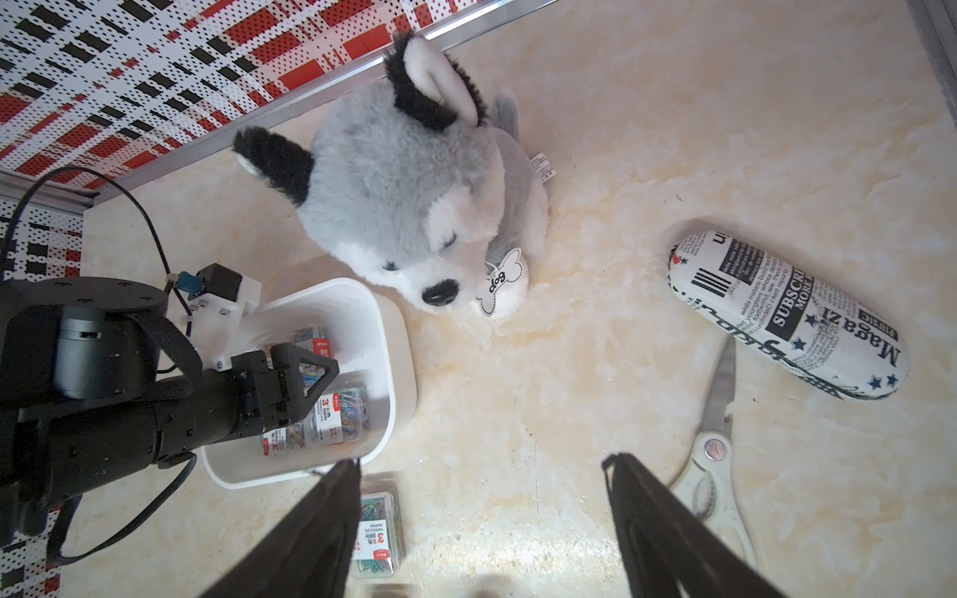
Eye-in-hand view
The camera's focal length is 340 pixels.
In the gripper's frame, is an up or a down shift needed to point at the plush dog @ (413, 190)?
Up.
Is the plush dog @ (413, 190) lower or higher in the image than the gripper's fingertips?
Higher.
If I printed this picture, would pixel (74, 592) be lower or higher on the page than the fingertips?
Lower.
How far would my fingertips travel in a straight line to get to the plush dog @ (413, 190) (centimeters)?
11.3 cm.
